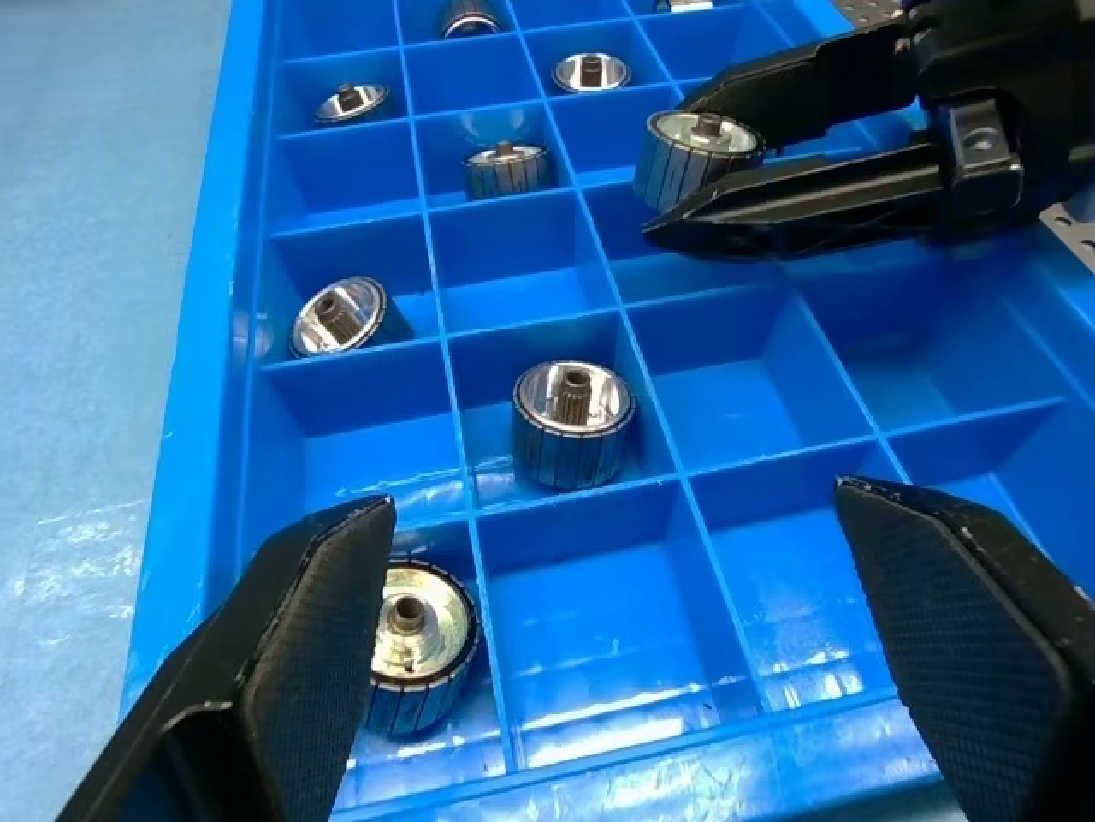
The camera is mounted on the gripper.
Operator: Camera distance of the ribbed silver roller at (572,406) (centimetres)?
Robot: About 18.4 cm
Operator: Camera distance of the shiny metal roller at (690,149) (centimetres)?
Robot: About 19.0 cm
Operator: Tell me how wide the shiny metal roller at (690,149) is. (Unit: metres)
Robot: About 0.032 m
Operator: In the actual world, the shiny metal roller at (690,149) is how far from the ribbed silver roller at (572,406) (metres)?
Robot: About 0.080 m
